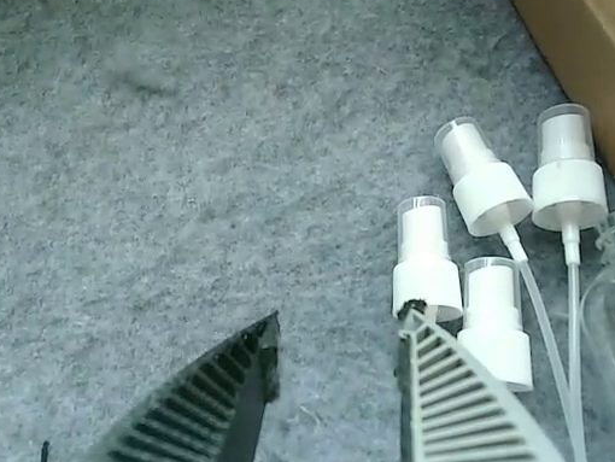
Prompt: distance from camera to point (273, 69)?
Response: 25 cm.

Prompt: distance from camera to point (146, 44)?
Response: 27 cm.

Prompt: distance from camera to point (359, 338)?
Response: 20 cm.

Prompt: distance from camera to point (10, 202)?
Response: 25 cm.

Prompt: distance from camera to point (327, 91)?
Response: 24 cm.

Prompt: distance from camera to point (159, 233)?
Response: 23 cm.

